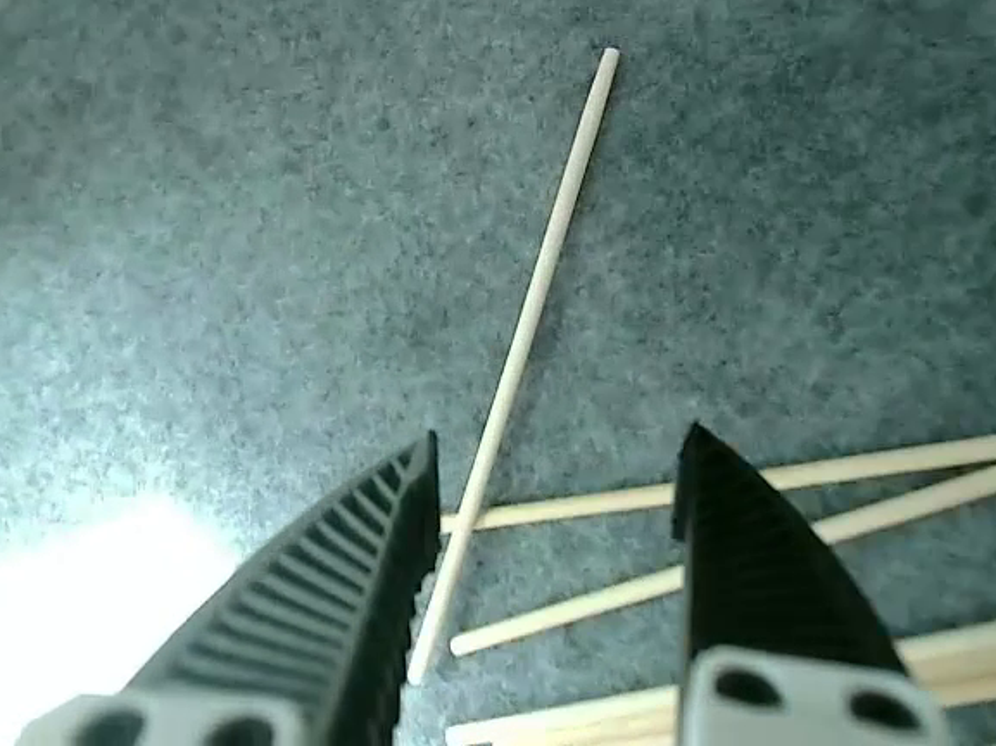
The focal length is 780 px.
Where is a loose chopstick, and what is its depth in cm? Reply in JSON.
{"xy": [518, 349], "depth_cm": 23.5}
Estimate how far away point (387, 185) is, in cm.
25.1
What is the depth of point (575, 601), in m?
0.225
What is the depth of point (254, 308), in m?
0.267
